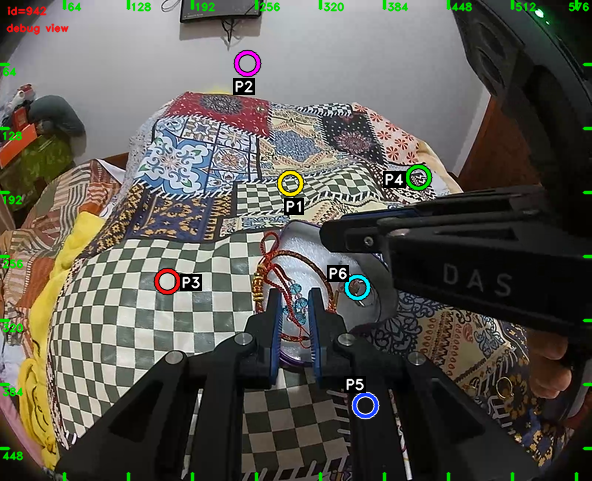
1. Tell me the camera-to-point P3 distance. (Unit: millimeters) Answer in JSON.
{"result_mm": 150}
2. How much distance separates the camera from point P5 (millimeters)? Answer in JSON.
{"result_mm": 48}
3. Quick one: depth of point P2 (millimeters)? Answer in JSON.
{"result_mm": 916}
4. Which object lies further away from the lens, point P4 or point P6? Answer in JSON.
{"result": "point P4"}
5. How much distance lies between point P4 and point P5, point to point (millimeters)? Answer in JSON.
{"result_mm": 550}
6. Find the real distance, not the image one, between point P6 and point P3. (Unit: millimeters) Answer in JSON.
{"result_mm": 142}
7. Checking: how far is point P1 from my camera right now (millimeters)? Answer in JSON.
{"result_mm": 340}
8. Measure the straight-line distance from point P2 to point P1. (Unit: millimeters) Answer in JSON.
{"result_mm": 1050}
